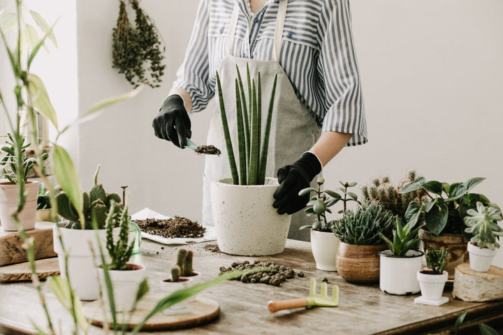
- estimated width of the white ceramic pot seen at (248, 218): 0.26 metres
- the black rubber glove seen at (295, 183) grasp width: 0.12 metres
- the plant pot saucer seen at (431, 301) len: 0.08 metres
- Euclidean the white ceramic pot seen at (248, 218)–the black rubber glove seen at (295, 183): 0.18 metres
- camera-nearest of the plant pot saucer seen at (431, 301) and the black rubber glove seen at (295, 183): The plant pot saucer
